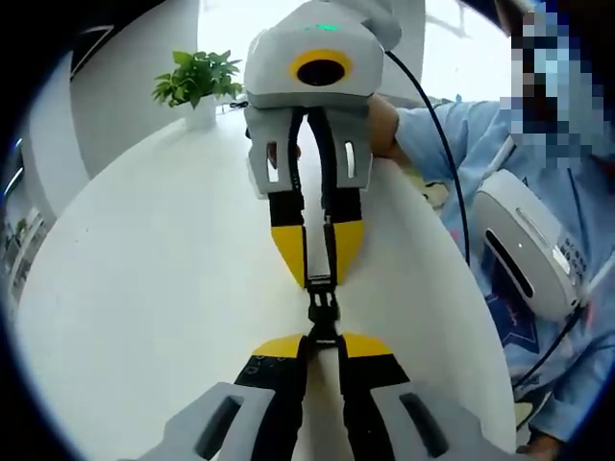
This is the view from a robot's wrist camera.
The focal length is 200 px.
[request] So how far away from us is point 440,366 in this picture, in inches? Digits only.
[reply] 4.2
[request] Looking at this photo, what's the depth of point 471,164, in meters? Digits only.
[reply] 0.196
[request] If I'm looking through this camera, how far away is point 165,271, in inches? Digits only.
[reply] 6.3
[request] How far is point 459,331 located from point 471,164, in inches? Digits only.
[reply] 8.2
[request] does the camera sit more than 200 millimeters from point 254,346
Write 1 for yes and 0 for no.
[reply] 0
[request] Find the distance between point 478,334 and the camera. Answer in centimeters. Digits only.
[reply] 11.7
